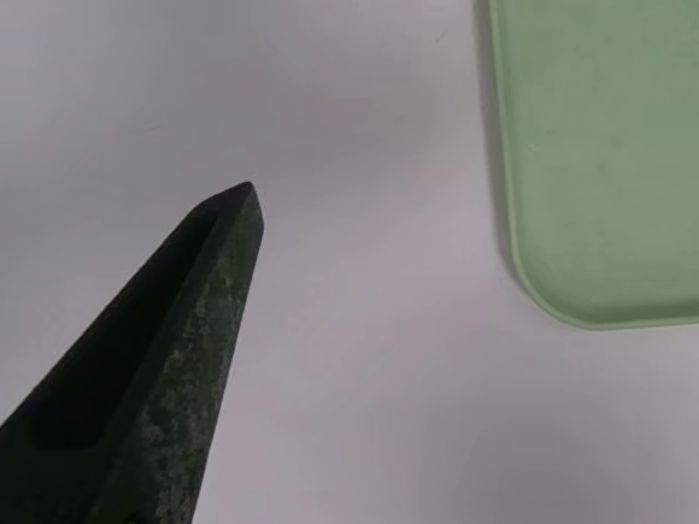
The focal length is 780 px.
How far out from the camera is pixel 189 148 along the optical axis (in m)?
0.34

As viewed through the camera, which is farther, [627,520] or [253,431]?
[253,431]

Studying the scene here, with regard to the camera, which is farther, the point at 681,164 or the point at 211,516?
the point at 211,516

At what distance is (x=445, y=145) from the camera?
30.6cm

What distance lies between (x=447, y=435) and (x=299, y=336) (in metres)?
0.07

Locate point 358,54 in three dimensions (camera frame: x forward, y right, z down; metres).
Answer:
(0.313, 0.005, -0.083)

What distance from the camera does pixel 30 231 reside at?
360 millimetres

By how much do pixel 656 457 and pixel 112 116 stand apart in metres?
0.26

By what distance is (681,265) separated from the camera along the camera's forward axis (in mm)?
284

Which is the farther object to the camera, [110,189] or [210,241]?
[110,189]

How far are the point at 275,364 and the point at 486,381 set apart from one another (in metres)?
0.09

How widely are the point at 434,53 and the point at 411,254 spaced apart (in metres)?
0.08

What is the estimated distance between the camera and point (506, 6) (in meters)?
0.29

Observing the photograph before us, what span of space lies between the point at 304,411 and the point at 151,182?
0.377 ft

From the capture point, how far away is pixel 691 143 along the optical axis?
27.8cm

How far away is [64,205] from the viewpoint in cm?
35.5

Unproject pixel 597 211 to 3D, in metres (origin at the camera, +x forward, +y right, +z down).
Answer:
(0.291, 0.096, -0.020)

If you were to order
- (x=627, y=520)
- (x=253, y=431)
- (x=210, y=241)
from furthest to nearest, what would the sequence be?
(x=253, y=431)
(x=627, y=520)
(x=210, y=241)

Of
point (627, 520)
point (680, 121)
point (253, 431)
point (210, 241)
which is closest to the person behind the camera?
point (210, 241)

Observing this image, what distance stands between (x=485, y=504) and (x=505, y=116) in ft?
0.52

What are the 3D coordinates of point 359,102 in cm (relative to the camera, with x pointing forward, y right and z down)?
(31.5, 0.5, -6.4)

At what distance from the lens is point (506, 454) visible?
1.019 ft

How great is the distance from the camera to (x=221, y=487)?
34.6 cm
